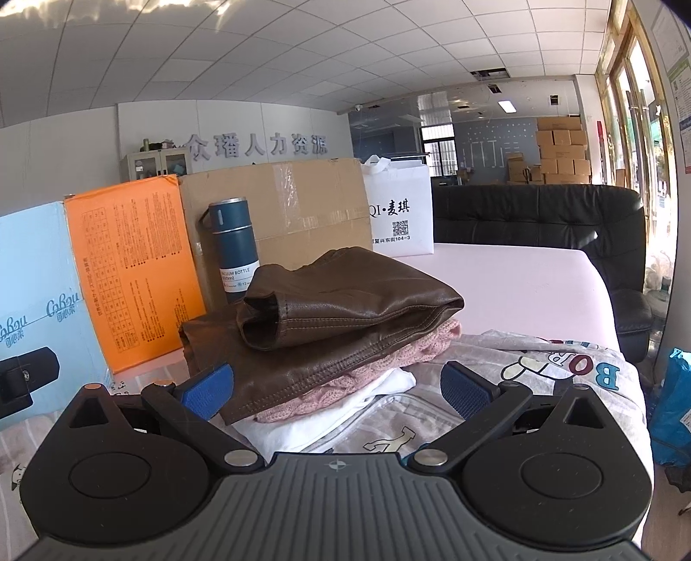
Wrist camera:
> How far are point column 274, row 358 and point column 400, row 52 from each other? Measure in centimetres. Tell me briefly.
Around 413.0 centimetres.
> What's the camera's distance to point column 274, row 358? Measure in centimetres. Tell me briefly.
Approximately 25.0 centimetres.
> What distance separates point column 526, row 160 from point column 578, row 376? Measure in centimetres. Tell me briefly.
Around 667.9 centimetres, point to point.
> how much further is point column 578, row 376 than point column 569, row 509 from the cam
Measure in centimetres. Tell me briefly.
My estimate is 19.6 centimetres.
